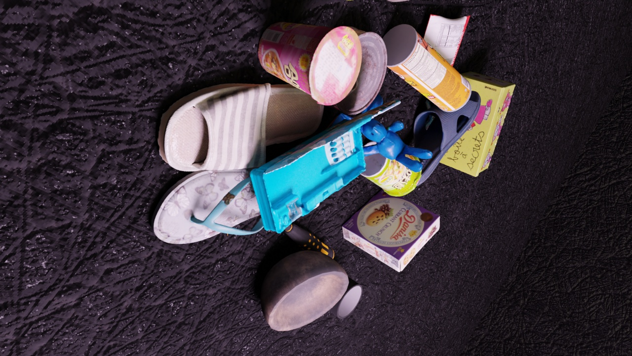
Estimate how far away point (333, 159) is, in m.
0.607
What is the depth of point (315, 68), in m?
0.535
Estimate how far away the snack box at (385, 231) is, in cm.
93.8
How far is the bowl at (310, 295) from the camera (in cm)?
81.0
